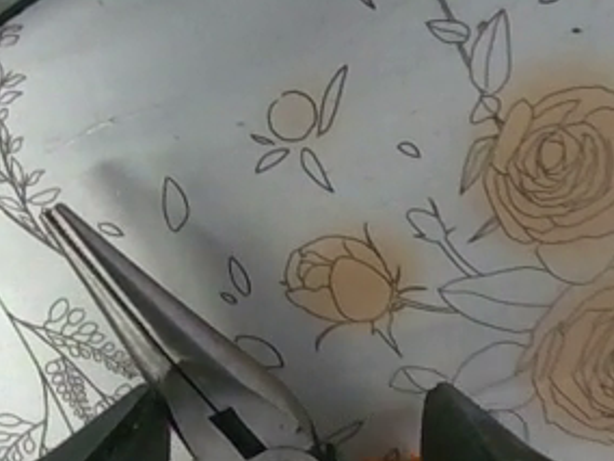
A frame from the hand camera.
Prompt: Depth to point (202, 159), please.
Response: Somewhere near 131mm.

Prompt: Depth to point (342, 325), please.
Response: Somewhere near 145mm.

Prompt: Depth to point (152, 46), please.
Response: Somewhere near 124mm.

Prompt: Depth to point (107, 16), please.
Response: Somewhere near 122mm.

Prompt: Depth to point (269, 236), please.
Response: Somewhere near 137mm.

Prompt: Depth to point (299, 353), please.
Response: Somewhere near 147mm.

